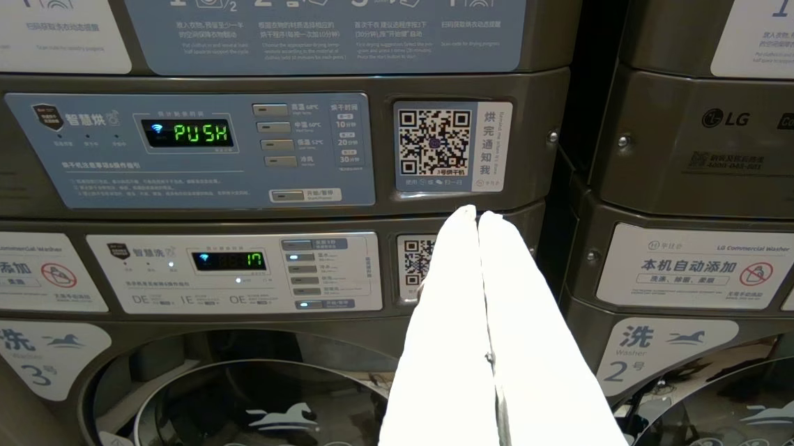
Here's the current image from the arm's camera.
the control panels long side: 28.4 centimetres.
